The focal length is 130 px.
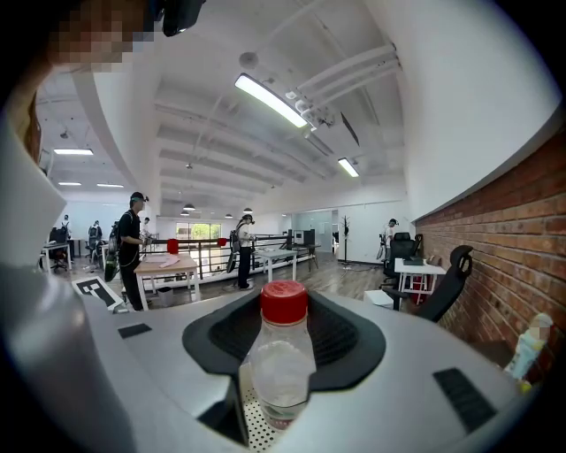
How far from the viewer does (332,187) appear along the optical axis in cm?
513.5

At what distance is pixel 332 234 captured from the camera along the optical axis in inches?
205.93

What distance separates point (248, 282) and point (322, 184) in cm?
466.9

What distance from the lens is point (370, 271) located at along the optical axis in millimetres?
3480

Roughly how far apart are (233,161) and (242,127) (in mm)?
2065

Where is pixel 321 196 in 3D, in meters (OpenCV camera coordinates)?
(1.557, -1.214, 5.438)

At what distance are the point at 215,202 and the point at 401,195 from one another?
7.601 m

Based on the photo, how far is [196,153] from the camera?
11.536ft

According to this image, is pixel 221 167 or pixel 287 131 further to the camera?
pixel 221 167

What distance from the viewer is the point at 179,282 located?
2.293 metres

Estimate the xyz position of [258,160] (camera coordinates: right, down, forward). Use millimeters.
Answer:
(-886, -2229, 4251)

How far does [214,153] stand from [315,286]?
479.8cm

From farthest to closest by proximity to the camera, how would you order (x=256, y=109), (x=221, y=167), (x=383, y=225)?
(x=221, y=167) → (x=383, y=225) → (x=256, y=109)

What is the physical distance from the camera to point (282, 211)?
6.648 m

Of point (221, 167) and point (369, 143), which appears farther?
point (221, 167)

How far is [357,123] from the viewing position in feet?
6.616

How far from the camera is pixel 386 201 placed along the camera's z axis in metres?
3.754
